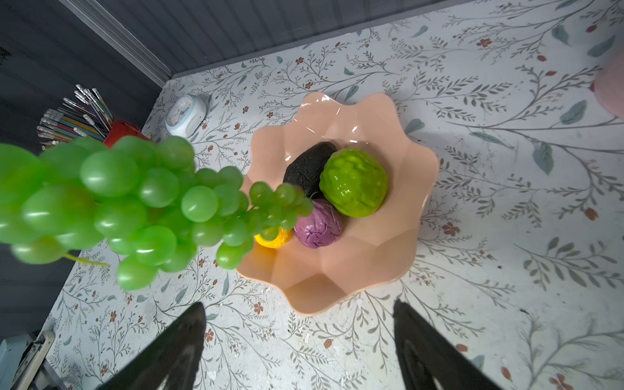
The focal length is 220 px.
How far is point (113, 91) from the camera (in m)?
0.598
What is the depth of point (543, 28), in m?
0.268
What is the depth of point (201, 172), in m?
0.138
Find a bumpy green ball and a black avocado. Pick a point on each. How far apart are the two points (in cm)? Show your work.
Bumpy green ball: pixel (354, 177), depth: about 22.1 cm
Black avocado: pixel (302, 175), depth: about 27.5 cm
Offset across the image: about 5.3 cm
Depth offset = 27.5 - 22.1 = 5.4 cm
Distance = sqrt(offset across the image^2 + depth offset^2) = sqrt(5.3^2 + 5.4^2) = 7.6 cm
